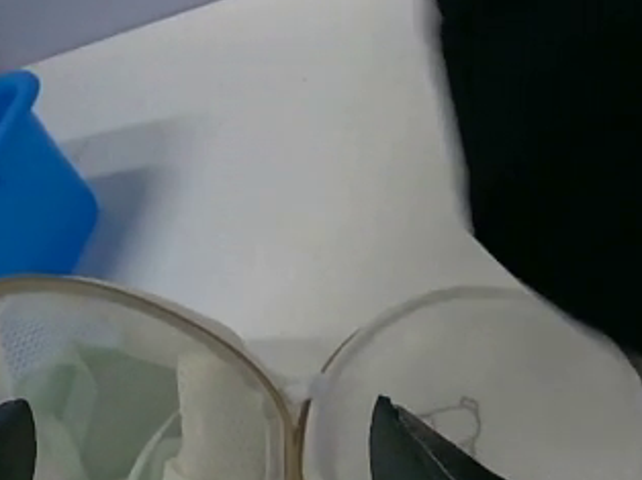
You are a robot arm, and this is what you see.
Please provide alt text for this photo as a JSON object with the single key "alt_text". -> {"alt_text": "A white surface holding a blue object at the left edge and a clear, rimmed container with pale contents, beside a round, pale item, with a large black area at the upper right."}
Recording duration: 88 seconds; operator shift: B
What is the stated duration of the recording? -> 88 seconds
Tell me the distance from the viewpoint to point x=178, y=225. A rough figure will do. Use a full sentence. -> Point x=178, y=225 appears at a camera distance of 61 cm.
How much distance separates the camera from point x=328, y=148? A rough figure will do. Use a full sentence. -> From the lens, point x=328, y=148 is about 58 cm away.
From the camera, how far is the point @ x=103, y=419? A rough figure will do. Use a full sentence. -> The camera's distance to the point @ x=103, y=419 comes out to 43 cm.
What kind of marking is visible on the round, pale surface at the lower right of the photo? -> A thin grey outline
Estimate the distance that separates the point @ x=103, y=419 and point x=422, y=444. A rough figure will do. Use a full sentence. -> The point @ x=103, y=419 and point x=422, y=444 are 35 cm apart.
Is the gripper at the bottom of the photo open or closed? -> The gripper is open.
